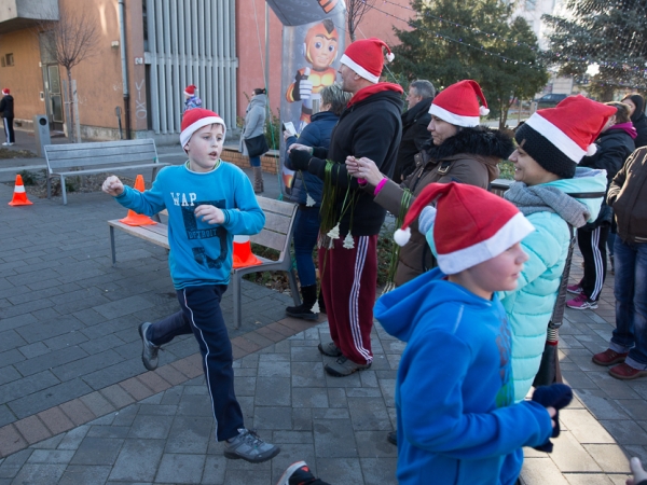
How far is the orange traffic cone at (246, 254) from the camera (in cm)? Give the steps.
Edge pixels: (245, 235), (245, 267)
True size ≈ 28.7 cm
Size in pixels = 267 − 235 = 32 px
Focal length ≈ 510 px
Distance = focal length × true size ÷ size in pixels = 510 × 28.7 ÷ 32 = 457.4 cm
